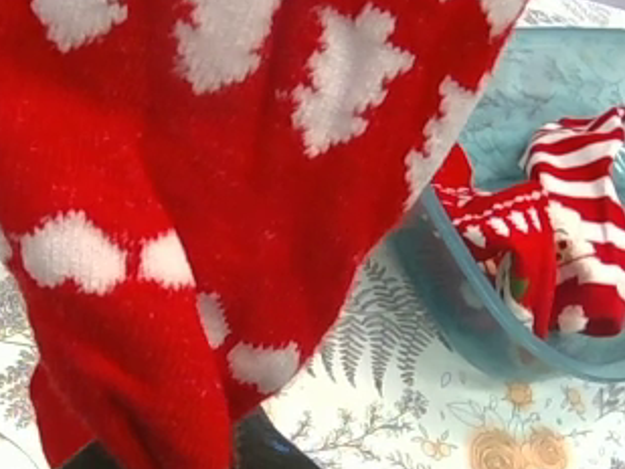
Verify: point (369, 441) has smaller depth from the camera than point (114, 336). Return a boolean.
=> False
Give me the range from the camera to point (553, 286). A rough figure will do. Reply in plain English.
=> The range from the camera to point (553, 286) is 0.48m.
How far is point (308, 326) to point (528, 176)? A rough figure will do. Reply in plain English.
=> Point (528, 176) lies at a distance from point (308, 326) of about 0.50m.
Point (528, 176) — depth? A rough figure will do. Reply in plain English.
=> Relative to the camera, point (528, 176) sits at a depth of 0.57m.
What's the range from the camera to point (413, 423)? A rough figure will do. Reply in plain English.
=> Point (413, 423) appears at a camera distance of 0.46m.
